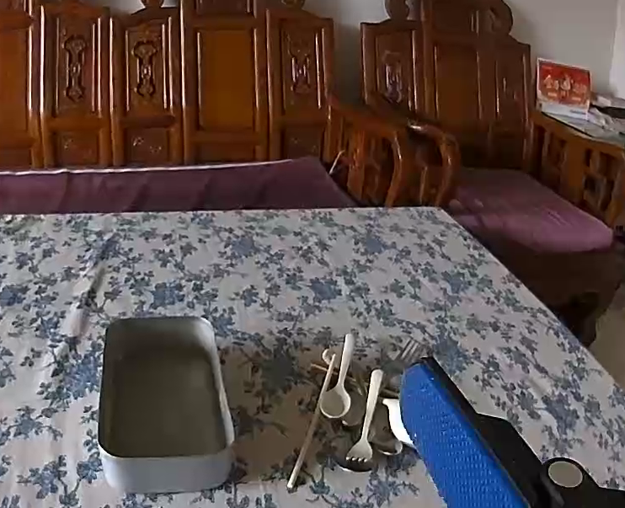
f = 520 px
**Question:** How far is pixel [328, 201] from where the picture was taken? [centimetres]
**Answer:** 136.0

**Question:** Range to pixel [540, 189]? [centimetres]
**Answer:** 160.6

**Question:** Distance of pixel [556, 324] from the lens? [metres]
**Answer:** 0.752

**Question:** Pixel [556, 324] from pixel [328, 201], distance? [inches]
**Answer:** 29.2

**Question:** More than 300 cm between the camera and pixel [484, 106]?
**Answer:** No

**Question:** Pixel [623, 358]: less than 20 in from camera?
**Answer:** No

